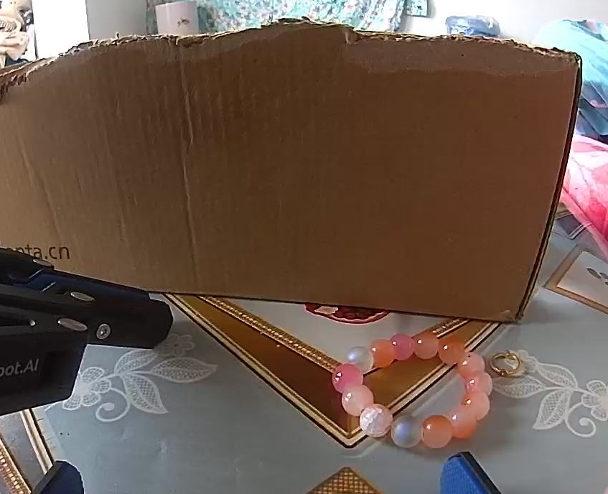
viewer distance to point (457, 20) (m): 1.743
point (527, 27) distance from point (296, 265) (m): 2.279
3D distance between point (202, 492) and point (348, 248) (m): 0.103
point (527, 27) depth estimate (m): 1.802
point (348, 248) distance to camera (m): 0.170
point (354, 56)/point (202, 492) farther from lens: point (354, 56)
